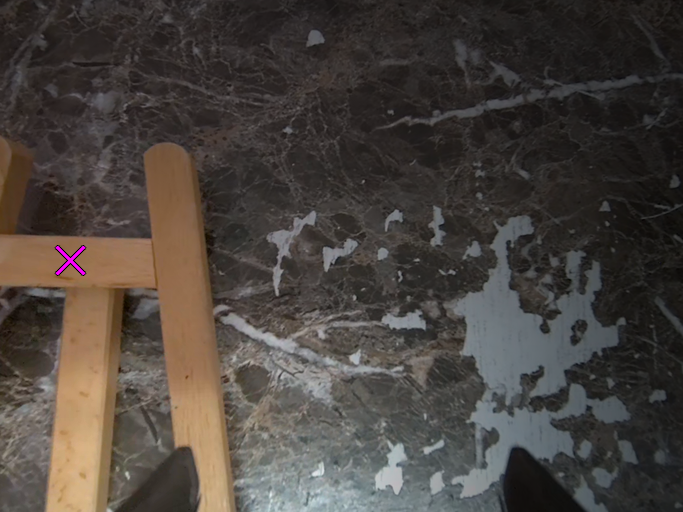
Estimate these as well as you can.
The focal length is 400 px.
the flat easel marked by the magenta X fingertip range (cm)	13.2
